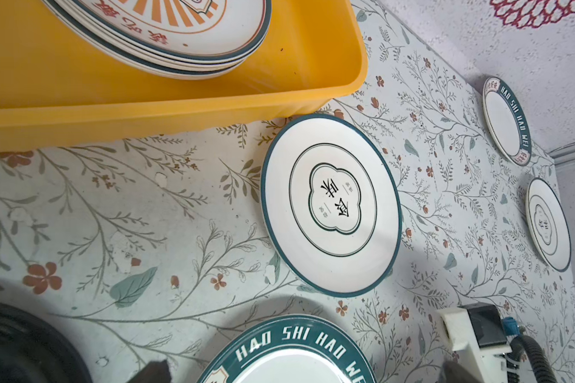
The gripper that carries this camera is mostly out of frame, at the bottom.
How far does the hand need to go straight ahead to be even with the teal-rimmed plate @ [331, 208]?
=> Along the gripper's pointing direction, the teal-rimmed plate @ [331, 208] lies ahead of the fingertips by 21.1 centimeters.
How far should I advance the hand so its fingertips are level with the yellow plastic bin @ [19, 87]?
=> The forward offset of the yellow plastic bin @ [19, 87] from the gripper's fingertips along the gripper's axis is 14.3 centimeters.
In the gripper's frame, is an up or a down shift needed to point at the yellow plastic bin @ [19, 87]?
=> In the gripper frame, the vertical direction toward the yellow plastic bin @ [19, 87] is up.
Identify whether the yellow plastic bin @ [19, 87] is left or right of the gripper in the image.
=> With the gripper as reference, the yellow plastic bin @ [19, 87] sits to the left.
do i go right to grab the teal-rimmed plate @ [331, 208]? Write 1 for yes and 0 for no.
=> 1
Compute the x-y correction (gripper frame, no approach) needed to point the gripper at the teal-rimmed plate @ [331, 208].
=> The in-plane displacement from the gripper axis to the teal-rimmed plate @ [331, 208] amounts to 3.3 centimeters right and 4.3 centimeters down.
